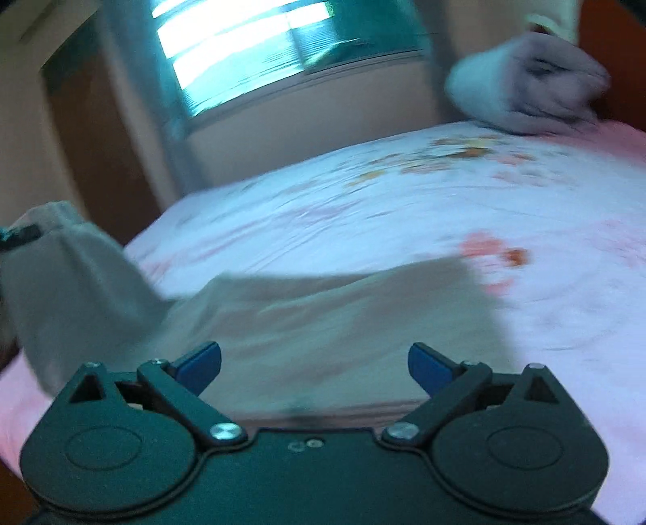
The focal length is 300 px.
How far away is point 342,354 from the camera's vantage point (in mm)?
243

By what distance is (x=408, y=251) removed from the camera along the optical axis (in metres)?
0.350

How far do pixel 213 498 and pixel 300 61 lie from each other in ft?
6.648

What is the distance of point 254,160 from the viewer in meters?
1.719

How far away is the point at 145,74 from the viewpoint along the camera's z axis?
1315 millimetres

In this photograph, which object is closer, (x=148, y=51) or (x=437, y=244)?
(x=437, y=244)

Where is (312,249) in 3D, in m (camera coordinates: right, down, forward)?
(-0.011, -0.040, 0.442)

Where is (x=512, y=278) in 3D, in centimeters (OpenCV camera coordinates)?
(18.6, 0.2, 24.9)

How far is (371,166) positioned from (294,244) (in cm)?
43.2

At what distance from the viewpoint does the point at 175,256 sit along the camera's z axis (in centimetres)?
66.6

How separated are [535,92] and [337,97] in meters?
1.177

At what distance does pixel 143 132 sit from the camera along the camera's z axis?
63.80 inches

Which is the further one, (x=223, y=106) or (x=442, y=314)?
(x=223, y=106)

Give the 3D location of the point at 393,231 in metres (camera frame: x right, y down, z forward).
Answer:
(0.102, -0.062, 0.405)

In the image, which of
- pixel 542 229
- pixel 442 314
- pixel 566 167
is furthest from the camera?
pixel 566 167

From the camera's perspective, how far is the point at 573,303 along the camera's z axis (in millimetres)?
192

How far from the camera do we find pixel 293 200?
0.712 m

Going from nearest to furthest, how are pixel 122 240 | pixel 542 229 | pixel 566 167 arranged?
pixel 542 229 < pixel 566 167 < pixel 122 240

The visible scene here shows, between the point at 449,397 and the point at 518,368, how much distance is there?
0.486ft

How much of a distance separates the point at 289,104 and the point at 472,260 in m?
1.633

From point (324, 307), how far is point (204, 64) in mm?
2071

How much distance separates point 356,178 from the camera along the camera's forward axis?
27.86 inches
